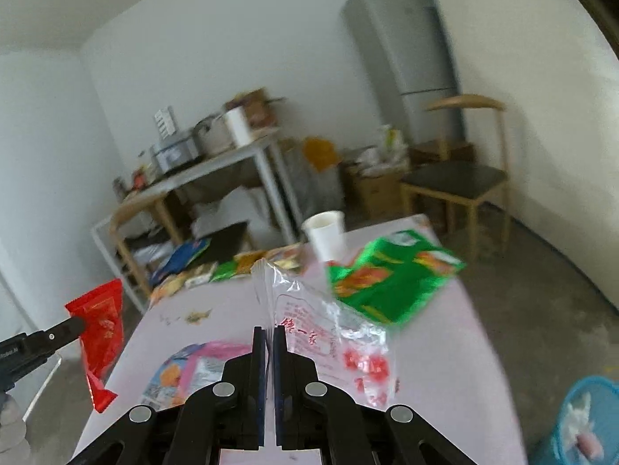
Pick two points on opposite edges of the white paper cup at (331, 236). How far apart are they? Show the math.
True size ≈ 6.8 cm
Endpoints: (312, 247), (344, 230)
Size in pixels = sqrt((344 - 312)^2 + (247 - 230)^2) = 36 px
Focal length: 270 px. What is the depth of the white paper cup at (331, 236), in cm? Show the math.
Distance = focal length * true size / size in pixels = 270 * 6.8 / 36 = 51.0 cm
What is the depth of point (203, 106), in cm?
207.8
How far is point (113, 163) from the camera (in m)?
2.300
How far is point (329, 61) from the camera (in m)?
1.745
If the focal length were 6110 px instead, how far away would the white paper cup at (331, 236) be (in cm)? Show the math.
Distance = focal length * true size / size in pixels = 6110 * 6.8 / 36 = 1154.1 cm
